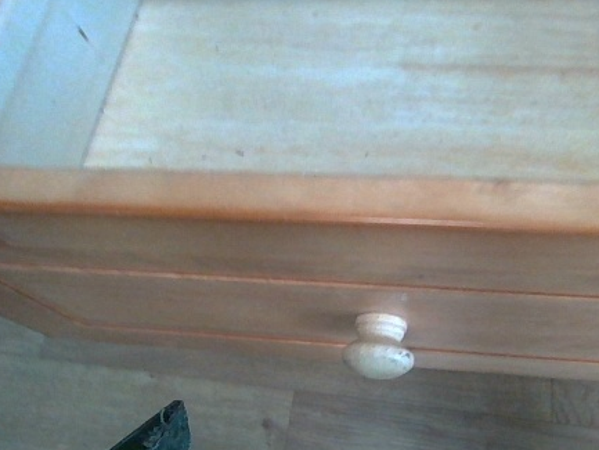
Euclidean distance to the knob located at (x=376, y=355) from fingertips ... 83 millimeters
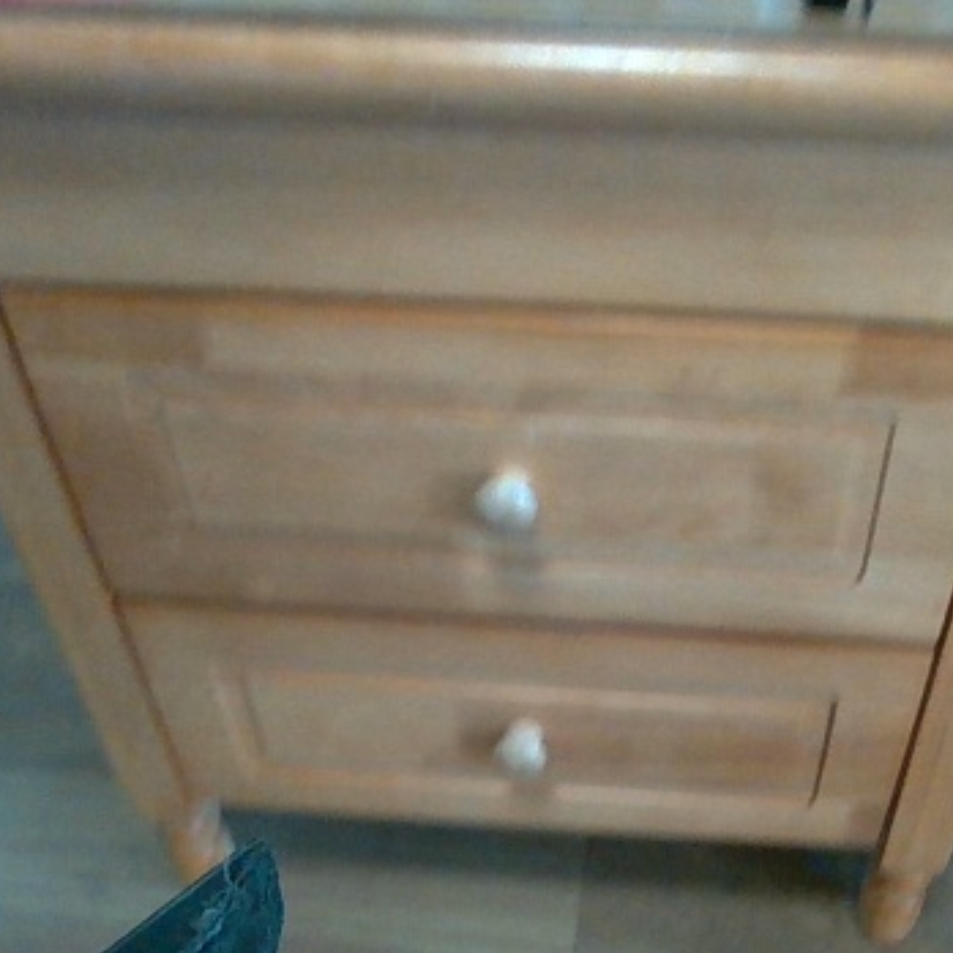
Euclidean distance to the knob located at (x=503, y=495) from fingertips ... 339 millimeters
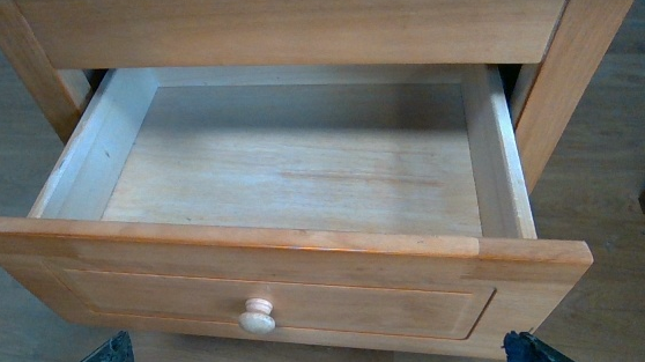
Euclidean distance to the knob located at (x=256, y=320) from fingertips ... 205 millimeters
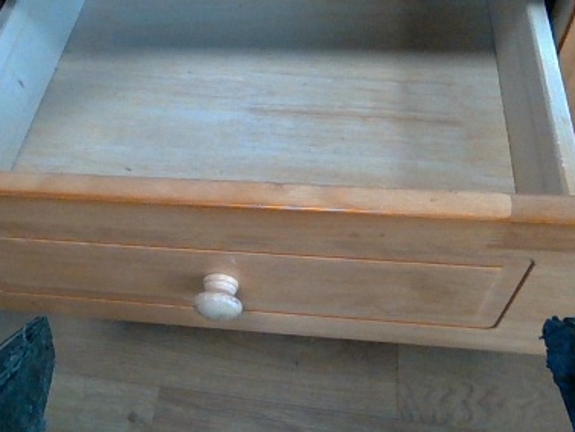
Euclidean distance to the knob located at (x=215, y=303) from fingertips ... 206 millimeters
